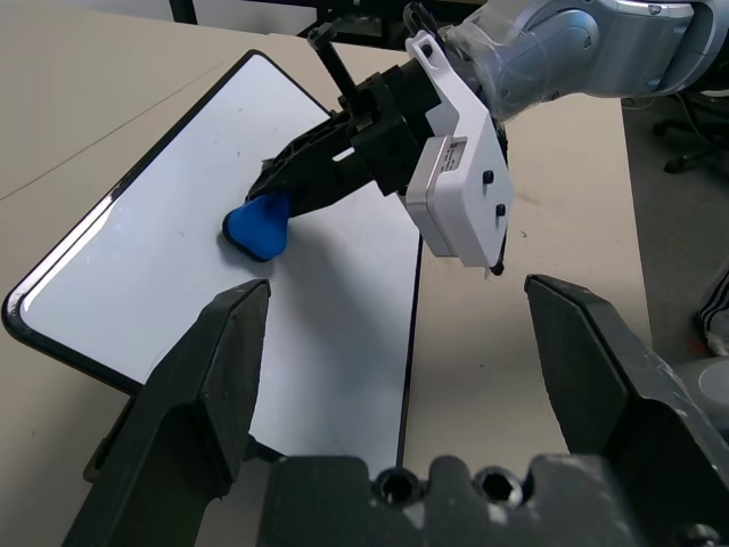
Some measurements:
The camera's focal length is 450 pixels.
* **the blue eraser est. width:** 3.4 cm.
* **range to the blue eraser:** 23.9 cm.
